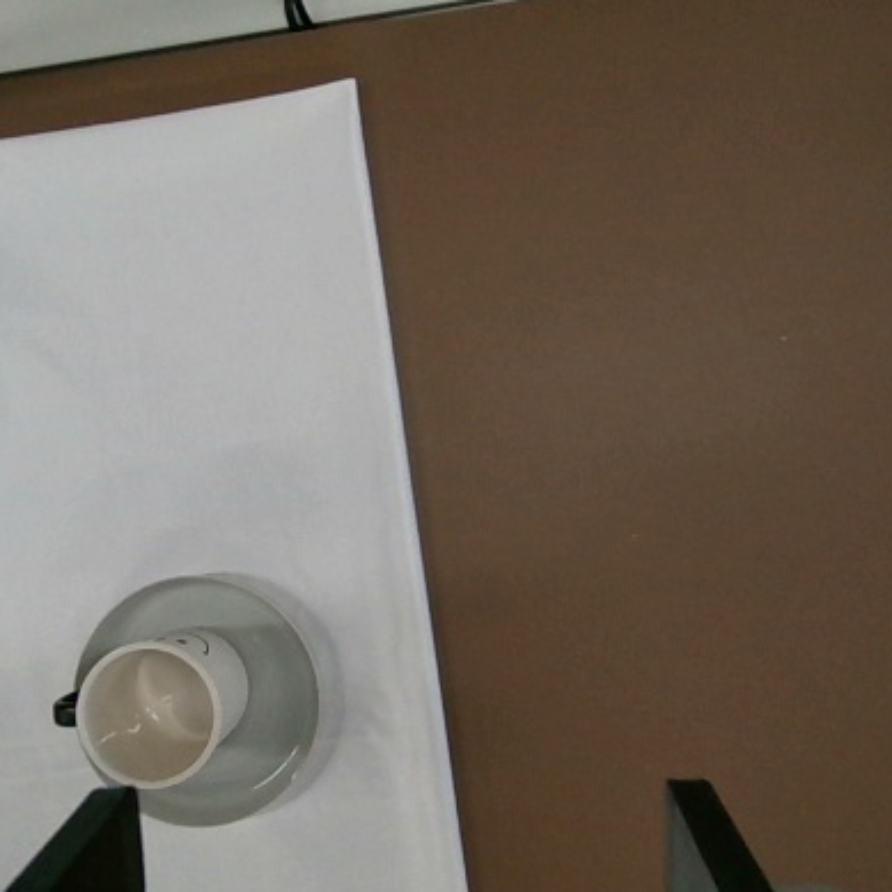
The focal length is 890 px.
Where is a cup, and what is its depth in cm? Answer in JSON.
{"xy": [163, 700], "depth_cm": 66.1}
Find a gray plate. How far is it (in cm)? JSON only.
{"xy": [255, 764], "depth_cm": 65.6}
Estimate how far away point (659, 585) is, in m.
0.647
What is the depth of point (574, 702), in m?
0.650
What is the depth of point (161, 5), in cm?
66.9
